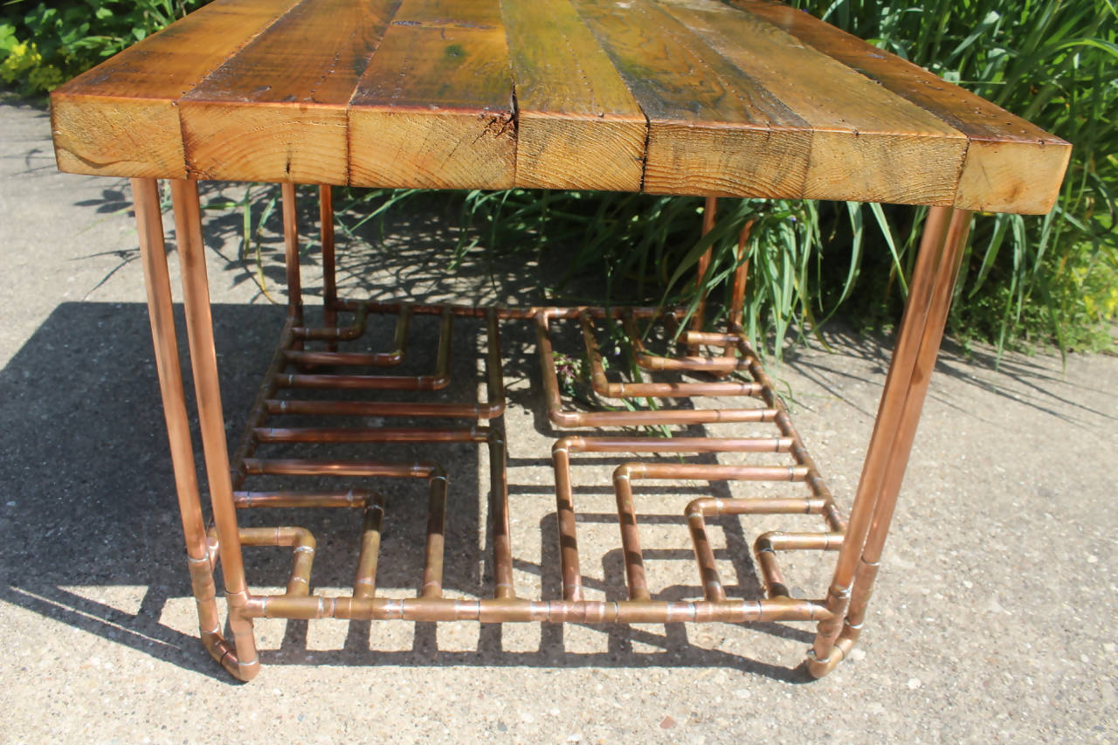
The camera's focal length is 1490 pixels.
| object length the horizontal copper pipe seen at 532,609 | 432 millimeters |
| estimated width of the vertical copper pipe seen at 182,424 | 14 millimeters |
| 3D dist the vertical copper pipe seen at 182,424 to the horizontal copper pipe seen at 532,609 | 291 millimeters |
